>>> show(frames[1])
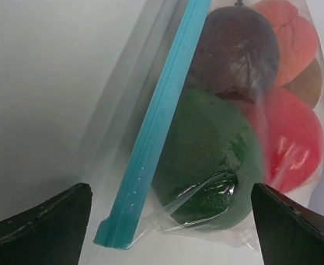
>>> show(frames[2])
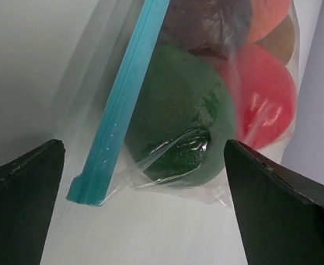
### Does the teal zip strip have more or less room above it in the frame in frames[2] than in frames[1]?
Less

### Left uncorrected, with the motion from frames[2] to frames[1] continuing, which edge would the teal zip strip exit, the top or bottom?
Bottom

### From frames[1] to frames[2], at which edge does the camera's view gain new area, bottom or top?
Bottom

